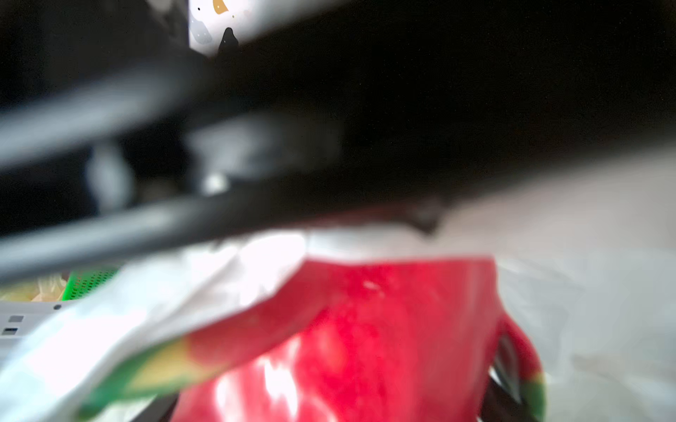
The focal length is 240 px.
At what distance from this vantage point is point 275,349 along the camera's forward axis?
0.060m

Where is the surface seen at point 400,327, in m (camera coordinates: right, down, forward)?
(0.016, 0.027, 0.058)

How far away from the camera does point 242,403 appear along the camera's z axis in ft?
0.195

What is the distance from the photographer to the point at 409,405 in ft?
0.170

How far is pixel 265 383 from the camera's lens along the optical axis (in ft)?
0.189

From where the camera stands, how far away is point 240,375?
0.060m

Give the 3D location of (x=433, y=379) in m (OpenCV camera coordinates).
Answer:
(0.024, 0.038, 0.055)

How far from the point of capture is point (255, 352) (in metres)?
0.061

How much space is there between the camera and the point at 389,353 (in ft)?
0.180

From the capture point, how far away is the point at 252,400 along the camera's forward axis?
0.185 ft

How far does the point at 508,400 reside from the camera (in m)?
0.059
